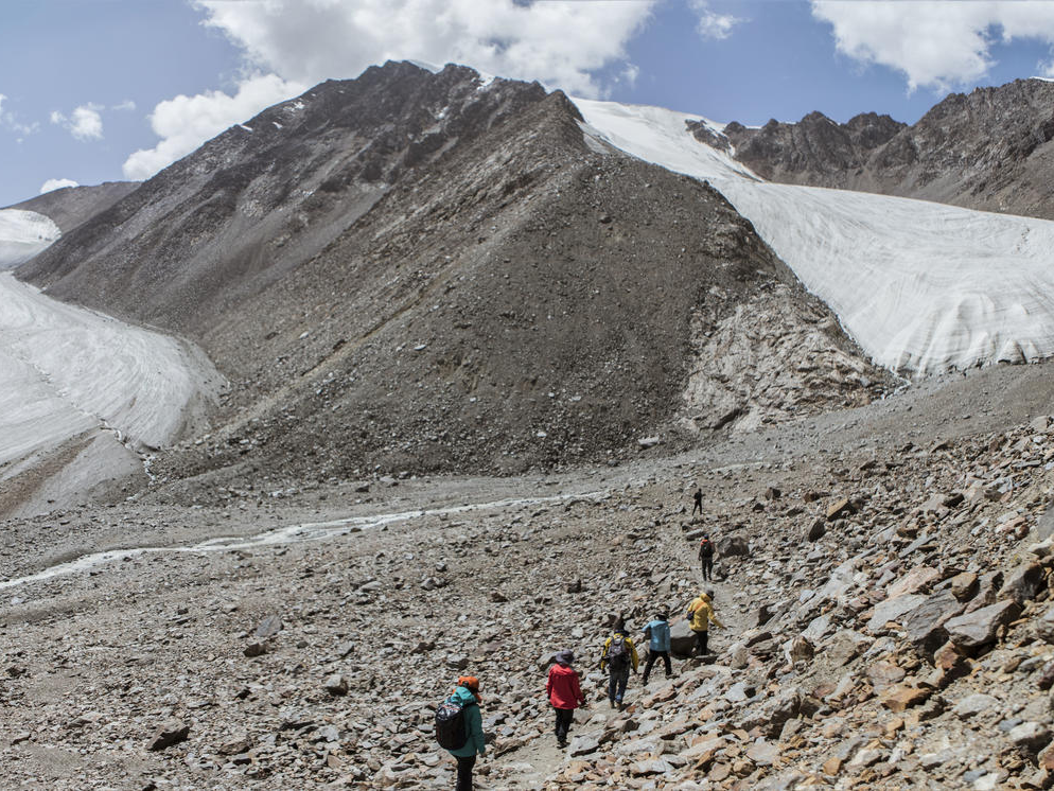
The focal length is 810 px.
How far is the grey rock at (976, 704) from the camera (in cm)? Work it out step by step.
Edges: (954, 713), (993, 697)
Actual size ≈ 27.9 cm
Size in pixels = √((993 - 954)² + (713 - 697)²) = 42 px
Distance from the camera = focal length · actual size / size in pixels = 810 · 27.9 / 42 = 538.1 cm
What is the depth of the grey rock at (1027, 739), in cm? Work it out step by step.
Edges: (1007, 736), (1052, 736)
Actual size ≈ 26.0 cm
Size in pixels = 1052 - 1007 = 45 px
Distance from the camera = focal length · actual size / size in pixels = 810 · 26.0 / 45 = 468.0 cm
